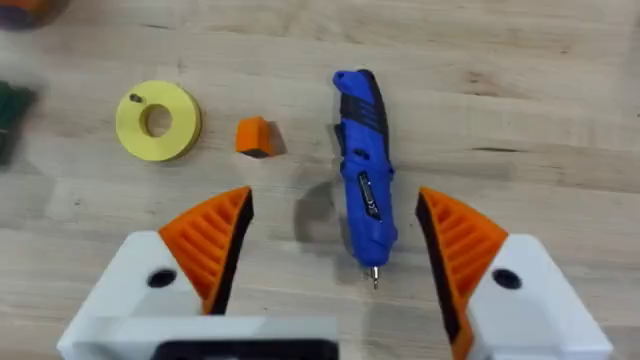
Taking its longest dimension, the screwdriver near column 362, row 170 measures about 204 millimetres.
The screwdriver near column 362, row 170 is roughly 53 millimetres across.
Relative to the camera, the disc near column 156, row 120 sits at a depth of 416 millimetres.
